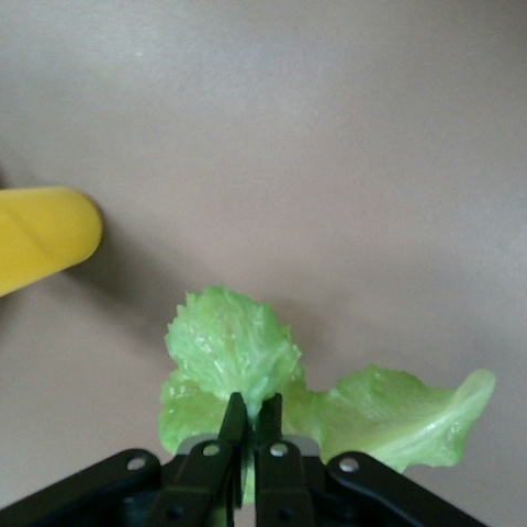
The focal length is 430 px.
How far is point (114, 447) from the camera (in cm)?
27.9
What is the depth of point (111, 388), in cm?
27.0
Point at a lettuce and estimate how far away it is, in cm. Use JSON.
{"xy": [228, 345], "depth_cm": 15.7}
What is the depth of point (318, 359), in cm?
26.0
